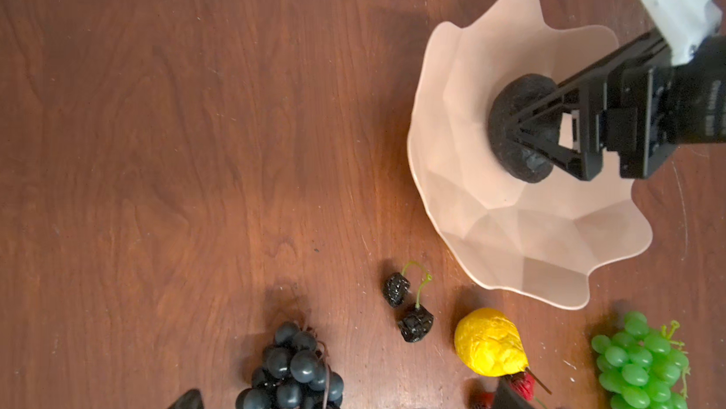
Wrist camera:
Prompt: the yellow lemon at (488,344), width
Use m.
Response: About 0.053m.

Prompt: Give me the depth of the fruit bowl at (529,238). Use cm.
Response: Its depth is about 28.3cm.

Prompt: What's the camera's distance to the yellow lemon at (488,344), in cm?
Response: That's 24.7cm.

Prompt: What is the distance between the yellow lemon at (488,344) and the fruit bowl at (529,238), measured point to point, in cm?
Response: About 10.6cm, straight-line.

